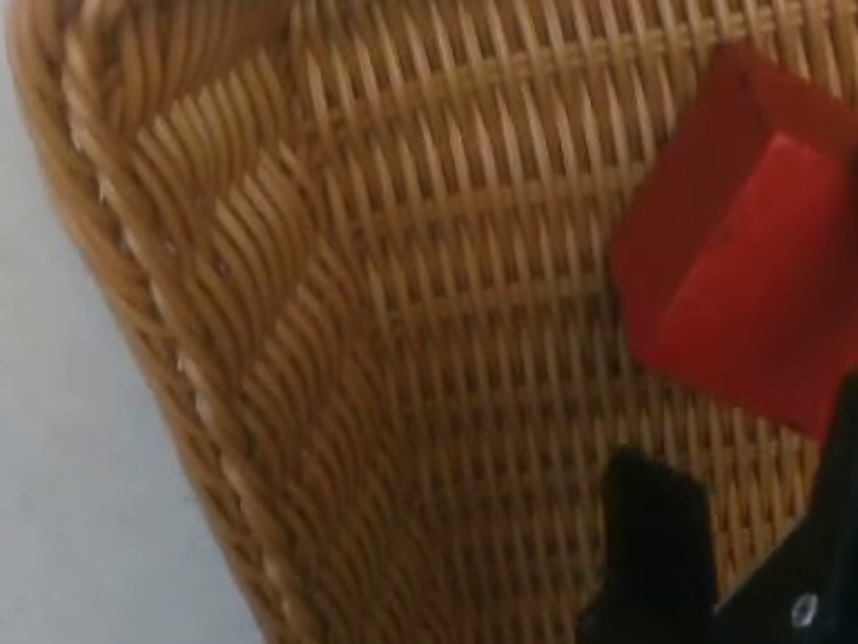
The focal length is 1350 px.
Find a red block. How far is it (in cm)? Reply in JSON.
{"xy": [756, 239], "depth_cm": 23.6}
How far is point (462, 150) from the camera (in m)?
0.277
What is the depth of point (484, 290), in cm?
29.6
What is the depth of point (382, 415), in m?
0.312
